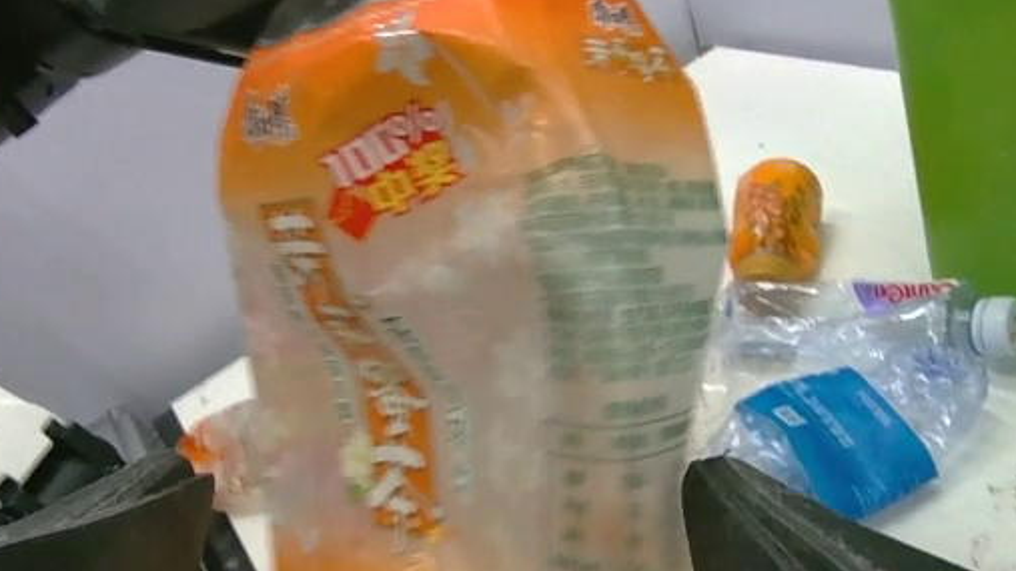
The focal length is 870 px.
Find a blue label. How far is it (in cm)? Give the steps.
Position in the image: (858, 449)
Opposite edges: (789, 381), (897, 500)
Size in pixels = sqrt((897 - 789)^2 + (500 - 381)^2) = 161 px
Actual size ≈ 8.3 cm
Distance from the camera = focal length * actual size / size in pixels = 870 * 8.3 / 161 = 44.9 cm
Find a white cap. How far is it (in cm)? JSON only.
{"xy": [1000, 313], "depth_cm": 46.6}
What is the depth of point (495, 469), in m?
0.149
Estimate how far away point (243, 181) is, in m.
0.165
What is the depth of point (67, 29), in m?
0.261
